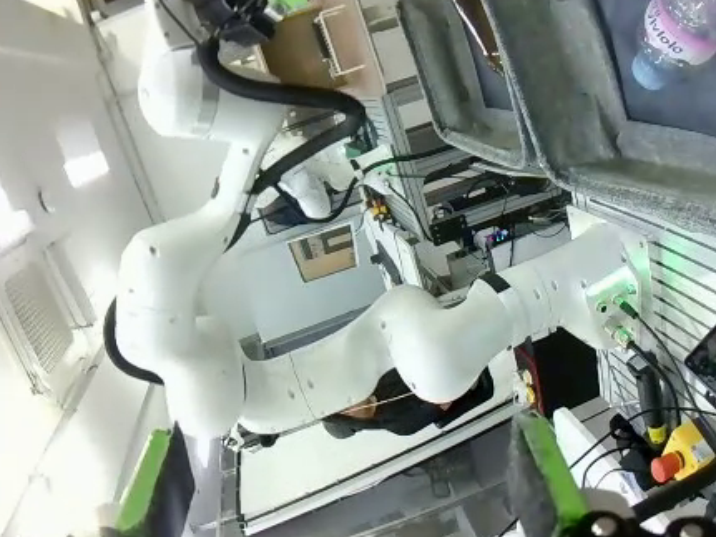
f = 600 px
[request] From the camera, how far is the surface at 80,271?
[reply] 11.0 ft
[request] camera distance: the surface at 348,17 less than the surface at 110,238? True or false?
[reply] true
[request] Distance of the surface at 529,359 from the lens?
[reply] 8.0 ft
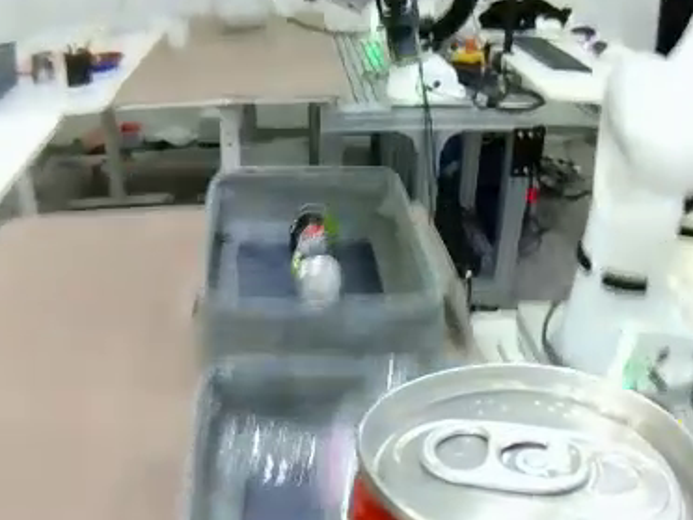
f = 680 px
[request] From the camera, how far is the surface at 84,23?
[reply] 9.4 ft
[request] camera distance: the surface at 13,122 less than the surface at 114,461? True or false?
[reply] false
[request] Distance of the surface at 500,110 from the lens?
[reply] 5.7 ft
